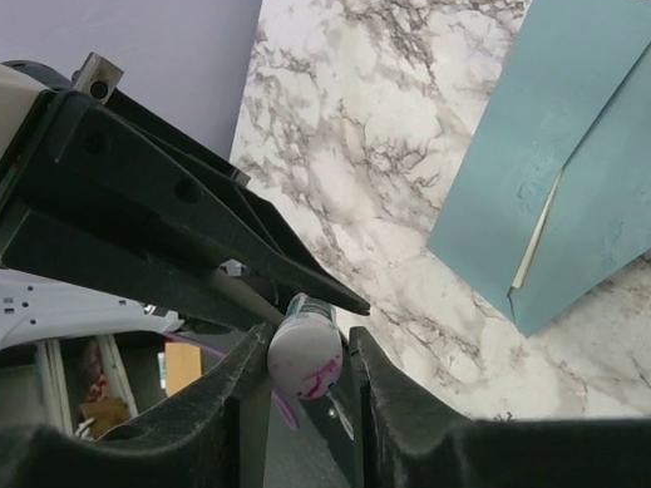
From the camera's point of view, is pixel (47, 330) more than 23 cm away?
Yes

